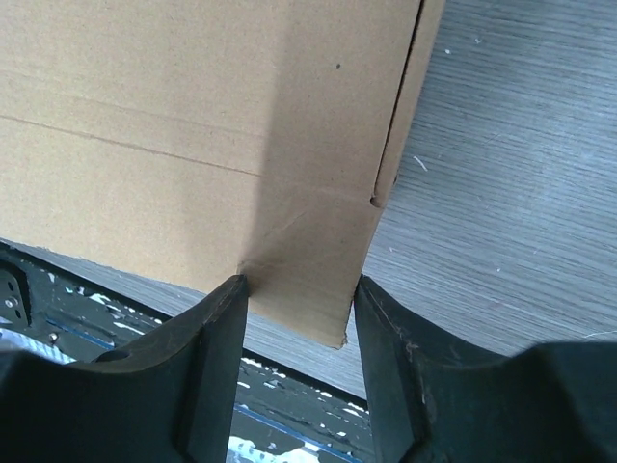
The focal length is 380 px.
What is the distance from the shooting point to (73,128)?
0.461 ft

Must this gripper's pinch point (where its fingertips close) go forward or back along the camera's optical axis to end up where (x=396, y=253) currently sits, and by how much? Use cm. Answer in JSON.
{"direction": "forward", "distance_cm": 6.5}

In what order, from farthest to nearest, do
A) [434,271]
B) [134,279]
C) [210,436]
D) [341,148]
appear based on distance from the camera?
1. [134,279]
2. [434,271]
3. [341,148]
4. [210,436]

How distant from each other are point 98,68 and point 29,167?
0.185 feet

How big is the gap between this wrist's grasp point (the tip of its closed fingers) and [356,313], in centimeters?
2.6

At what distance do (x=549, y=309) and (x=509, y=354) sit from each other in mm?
37

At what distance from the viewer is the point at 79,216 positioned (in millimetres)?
157

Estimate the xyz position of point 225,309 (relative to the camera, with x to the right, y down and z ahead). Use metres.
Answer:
(-0.022, 0.021, 0.107)

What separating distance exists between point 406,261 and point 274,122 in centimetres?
12.7

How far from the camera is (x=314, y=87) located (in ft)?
0.366

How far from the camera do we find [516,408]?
4.1cm

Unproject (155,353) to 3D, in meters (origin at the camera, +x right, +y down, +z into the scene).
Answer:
(-0.029, 0.023, 0.074)

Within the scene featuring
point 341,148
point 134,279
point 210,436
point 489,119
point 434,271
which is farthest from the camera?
point 134,279

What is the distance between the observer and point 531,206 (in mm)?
180

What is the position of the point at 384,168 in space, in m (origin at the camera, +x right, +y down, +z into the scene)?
(0.025, -0.021, 0.116)

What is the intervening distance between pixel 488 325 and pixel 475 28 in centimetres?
15.3

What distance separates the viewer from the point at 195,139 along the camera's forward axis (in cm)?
12.9

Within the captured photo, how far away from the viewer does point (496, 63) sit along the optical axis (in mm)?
160

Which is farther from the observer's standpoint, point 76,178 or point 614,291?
point 614,291

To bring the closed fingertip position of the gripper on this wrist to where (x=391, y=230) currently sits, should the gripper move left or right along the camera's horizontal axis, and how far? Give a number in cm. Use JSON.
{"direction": "right", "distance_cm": 5.1}

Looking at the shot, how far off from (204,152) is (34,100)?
71 millimetres

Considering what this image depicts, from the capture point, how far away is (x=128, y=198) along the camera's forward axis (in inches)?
5.78

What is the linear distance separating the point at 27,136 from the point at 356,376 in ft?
0.767

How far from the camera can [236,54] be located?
0.375 ft

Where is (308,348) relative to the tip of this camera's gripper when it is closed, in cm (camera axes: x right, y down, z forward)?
(0.6, 6.3, 12.1)

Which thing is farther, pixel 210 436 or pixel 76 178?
pixel 76 178
